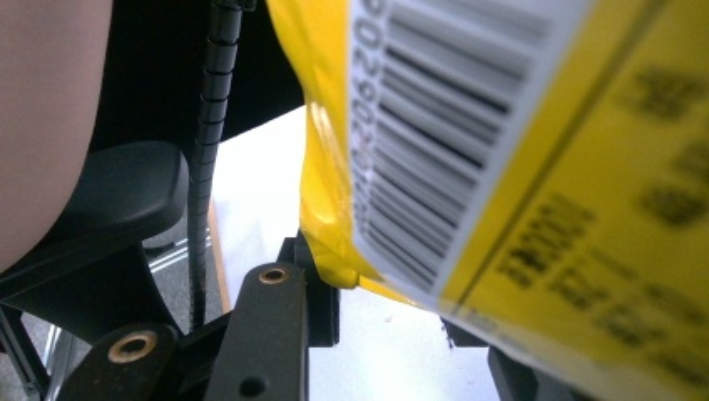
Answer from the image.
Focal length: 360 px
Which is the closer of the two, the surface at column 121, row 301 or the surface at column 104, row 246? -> the surface at column 104, row 246
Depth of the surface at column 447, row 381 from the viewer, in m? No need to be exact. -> 0.17 meters
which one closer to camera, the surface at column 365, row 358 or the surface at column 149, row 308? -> the surface at column 365, row 358
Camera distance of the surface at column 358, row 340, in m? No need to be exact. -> 0.19 meters
